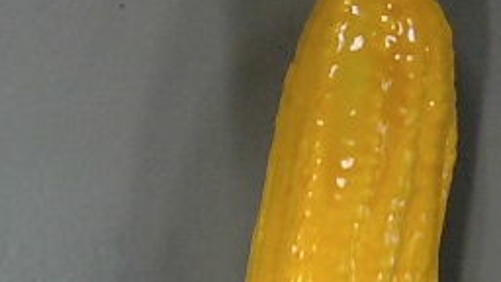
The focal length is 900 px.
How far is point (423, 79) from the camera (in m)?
0.20
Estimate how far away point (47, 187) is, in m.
0.23
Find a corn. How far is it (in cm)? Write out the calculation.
Pixel: (361, 165)
Edges: (257, 220), (437, 247)
Apparent size = sqrt((437 - 257)**2 + (247 - 220)**2) = 182 px
True size ~ 4.1 cm
Depth = focal length * true size / apparent size = 900 * 4.1 / 182 = 20.3 cm
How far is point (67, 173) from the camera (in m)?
0.23
